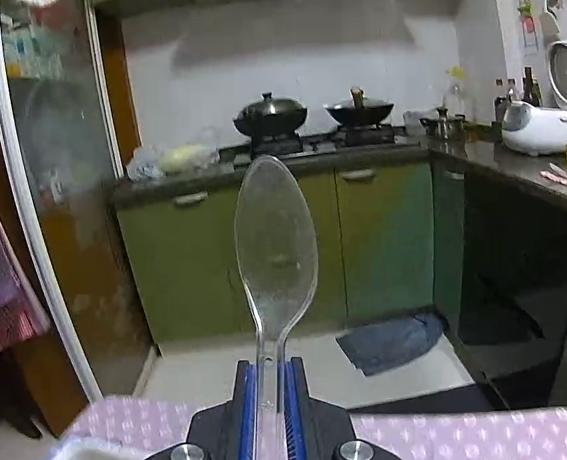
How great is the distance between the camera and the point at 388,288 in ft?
5.729

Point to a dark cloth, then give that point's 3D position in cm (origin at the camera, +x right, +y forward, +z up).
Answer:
(390, 343), at (46.5, 167.6, -47.8)

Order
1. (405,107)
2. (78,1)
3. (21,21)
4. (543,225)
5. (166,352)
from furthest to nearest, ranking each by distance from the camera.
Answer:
(405,107) > (166,352) > (78,1) > (21,21) > (543,225)

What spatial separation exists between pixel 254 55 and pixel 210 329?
1.336 m

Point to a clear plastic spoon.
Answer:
(277, 243)

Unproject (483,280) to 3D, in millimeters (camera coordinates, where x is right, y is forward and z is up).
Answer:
(672, 1256, -152)

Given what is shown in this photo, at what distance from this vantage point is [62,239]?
3.839ft

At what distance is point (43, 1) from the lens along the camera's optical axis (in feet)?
3.673

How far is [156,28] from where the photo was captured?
6.072 ft

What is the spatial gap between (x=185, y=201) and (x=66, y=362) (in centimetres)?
75.2

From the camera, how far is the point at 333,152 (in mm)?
1600

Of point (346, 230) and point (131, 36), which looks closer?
point (346, 230)

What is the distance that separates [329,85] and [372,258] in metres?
0.913

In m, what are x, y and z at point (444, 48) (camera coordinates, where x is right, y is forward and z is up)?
(0.874, 1.958, 1.000)

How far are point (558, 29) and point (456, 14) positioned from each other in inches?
29.83

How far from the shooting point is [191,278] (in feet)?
5.494

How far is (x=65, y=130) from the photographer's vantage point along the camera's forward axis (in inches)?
50.18

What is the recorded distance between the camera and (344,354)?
1682 mm

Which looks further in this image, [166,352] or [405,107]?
[405,107]
